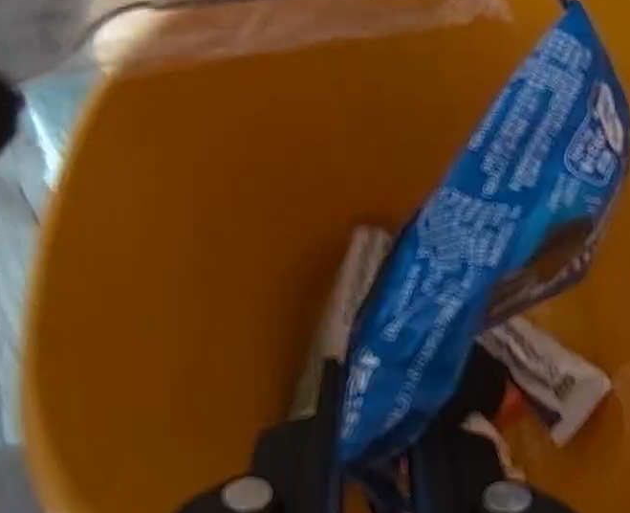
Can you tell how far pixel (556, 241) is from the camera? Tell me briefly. 103 mm.
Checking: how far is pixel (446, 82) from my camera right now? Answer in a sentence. The camera is 239 mm from pixel (446, 82).
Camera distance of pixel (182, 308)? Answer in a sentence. The depth is 238 mm.
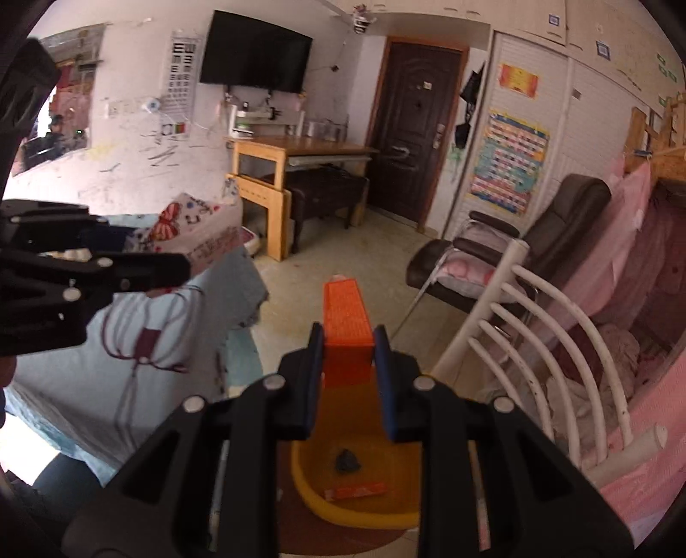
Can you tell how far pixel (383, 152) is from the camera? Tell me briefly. 2618 mm.
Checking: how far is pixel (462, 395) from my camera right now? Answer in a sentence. The camera is 1038 mm from pixel (462, 395).
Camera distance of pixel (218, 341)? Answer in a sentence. The depth is 320 mm.
